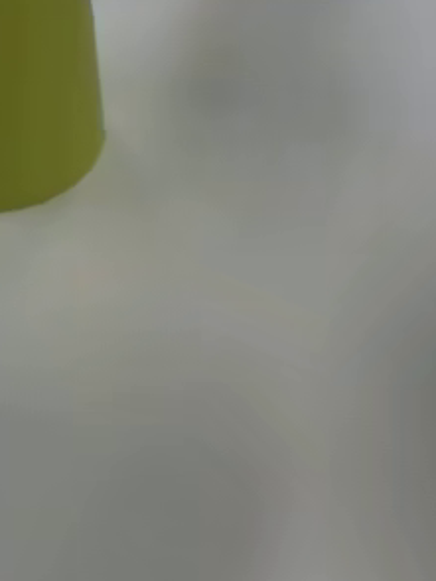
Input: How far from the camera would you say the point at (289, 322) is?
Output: ~528 mm
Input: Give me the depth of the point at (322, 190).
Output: ~602 mm
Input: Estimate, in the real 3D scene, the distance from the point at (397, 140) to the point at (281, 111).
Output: ~99 mm
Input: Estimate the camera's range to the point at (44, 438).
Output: ~484 mm
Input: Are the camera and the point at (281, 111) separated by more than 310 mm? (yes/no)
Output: Yes
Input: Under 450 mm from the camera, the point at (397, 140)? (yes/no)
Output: No
